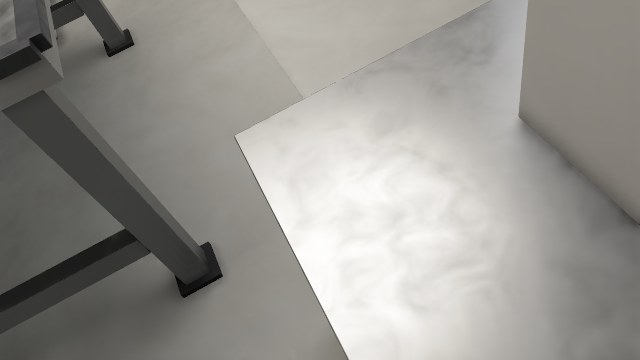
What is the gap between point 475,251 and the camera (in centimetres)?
49.0

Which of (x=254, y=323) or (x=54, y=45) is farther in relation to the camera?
(x=254, y=323)

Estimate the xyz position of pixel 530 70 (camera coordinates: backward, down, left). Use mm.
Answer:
(-502, -107, -206)

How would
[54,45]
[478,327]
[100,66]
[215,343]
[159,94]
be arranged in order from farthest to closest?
[100,66] → [159,94] → [215,343] → [54,45] → [478,327]

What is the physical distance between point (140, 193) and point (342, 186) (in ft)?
1.911

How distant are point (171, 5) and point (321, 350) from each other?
1.598m

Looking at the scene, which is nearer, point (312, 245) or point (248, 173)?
point (312, 245)

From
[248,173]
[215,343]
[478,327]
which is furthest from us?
[248,173]

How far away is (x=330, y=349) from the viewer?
3.607 feet

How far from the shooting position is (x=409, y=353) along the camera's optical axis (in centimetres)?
44.9

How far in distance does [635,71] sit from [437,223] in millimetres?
219

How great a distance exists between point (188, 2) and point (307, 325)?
1496 mm

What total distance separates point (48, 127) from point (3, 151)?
1184 millimetres

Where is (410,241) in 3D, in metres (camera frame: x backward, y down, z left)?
(-0.513, 0.062, -0.091)

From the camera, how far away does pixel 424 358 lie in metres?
0.444

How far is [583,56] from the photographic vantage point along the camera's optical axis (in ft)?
1.382

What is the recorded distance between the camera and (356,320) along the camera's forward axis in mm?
479

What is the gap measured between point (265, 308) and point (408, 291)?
0.767 meters

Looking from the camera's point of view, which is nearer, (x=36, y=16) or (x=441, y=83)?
(x=441, y=83)

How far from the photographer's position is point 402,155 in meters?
0.579

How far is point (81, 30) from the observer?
216.7 centimetres

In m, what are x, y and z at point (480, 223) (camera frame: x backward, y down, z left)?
(-0.506, 0.043, -0.158)

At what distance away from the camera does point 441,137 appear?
0.580 m
